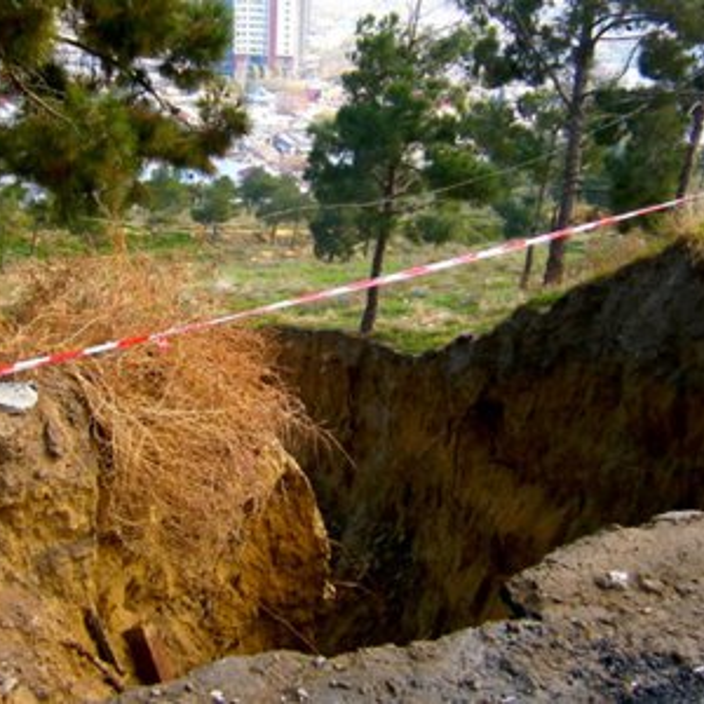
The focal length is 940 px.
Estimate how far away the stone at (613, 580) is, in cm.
439.1
